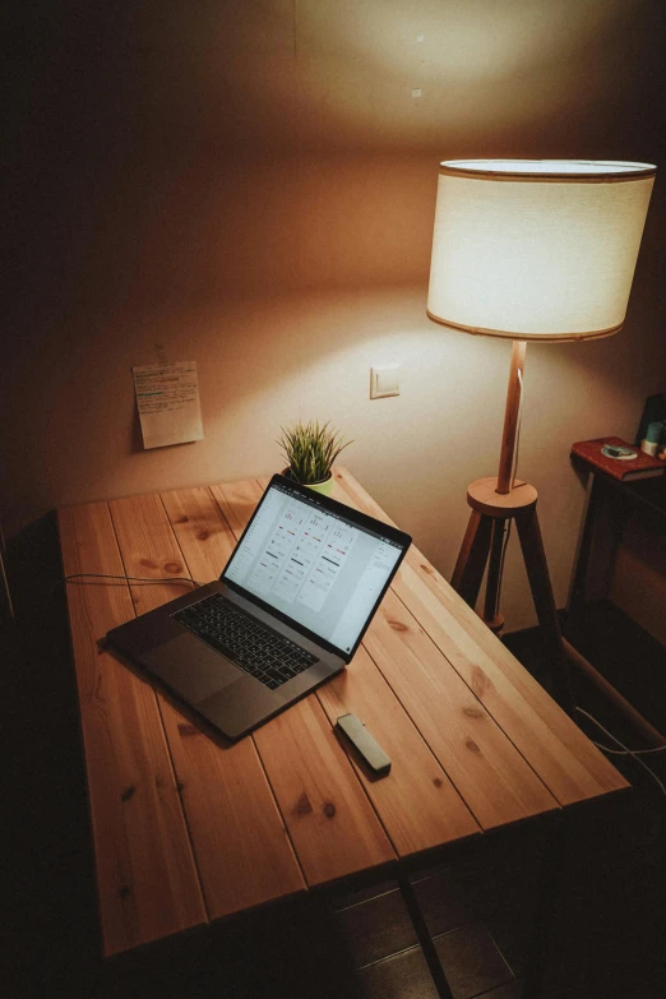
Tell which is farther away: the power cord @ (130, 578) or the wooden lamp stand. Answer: the wooden lamp stand
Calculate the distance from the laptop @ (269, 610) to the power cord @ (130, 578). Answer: 0.27 m or so.
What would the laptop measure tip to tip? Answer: Estimated 0.42 m.
